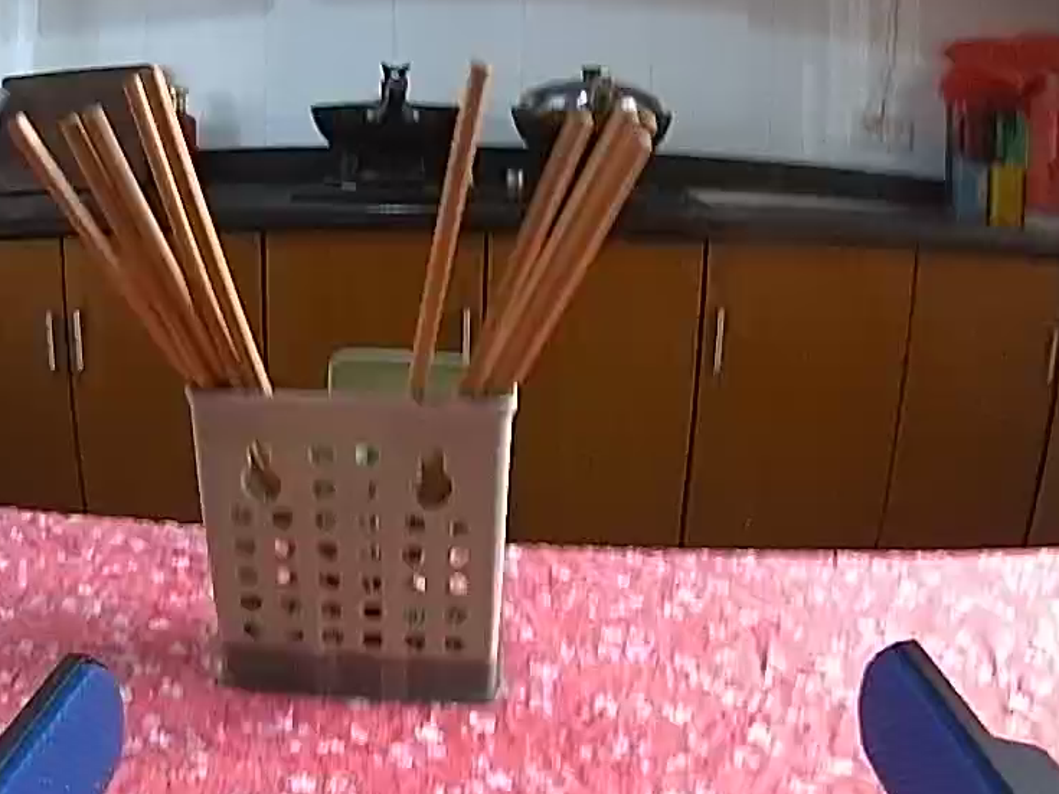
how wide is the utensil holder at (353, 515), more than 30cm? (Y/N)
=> N
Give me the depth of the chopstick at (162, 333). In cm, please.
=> 32.4
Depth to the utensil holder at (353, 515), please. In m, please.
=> 0.352
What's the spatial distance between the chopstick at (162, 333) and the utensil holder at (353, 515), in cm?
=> 10.4
